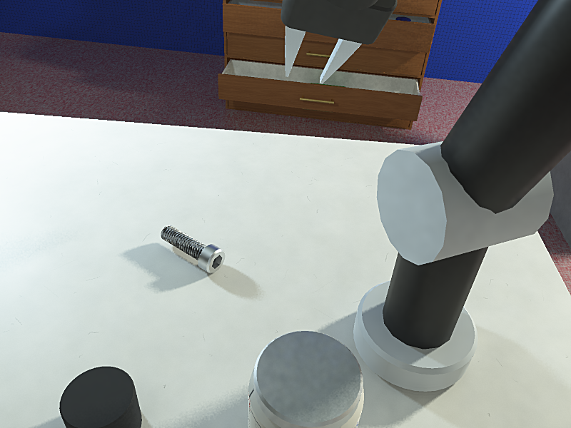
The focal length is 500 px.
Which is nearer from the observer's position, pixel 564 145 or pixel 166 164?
pixel 564 145

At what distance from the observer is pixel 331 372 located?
1.185ft

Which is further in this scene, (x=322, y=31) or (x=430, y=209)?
(x=322, y=31)

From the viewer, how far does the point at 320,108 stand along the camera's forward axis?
2148mm

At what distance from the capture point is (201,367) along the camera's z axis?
0.474 metres

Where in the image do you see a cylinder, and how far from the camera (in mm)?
(100, 400), 393 mm

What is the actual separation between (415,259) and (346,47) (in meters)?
0.278

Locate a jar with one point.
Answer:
(305, 384)

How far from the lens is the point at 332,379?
35.6 cm

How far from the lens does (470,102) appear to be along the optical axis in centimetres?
32.9

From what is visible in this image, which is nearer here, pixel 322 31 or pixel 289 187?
pixel 322 31

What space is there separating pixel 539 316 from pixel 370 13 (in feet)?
1.220

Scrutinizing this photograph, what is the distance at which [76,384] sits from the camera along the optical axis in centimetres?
40.3

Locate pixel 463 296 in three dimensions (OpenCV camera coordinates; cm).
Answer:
(15.3, 7.1, 42.7)

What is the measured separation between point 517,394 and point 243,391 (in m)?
0.259

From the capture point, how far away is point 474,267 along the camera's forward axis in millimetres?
405

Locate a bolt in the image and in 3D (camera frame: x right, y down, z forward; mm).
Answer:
[195, 249], at (-104, 41, 570)

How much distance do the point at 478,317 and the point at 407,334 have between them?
0.129 metres

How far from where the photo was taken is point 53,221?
628mm

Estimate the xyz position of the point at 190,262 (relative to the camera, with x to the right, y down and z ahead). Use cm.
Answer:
(-11.1, 5.7, 58.4)
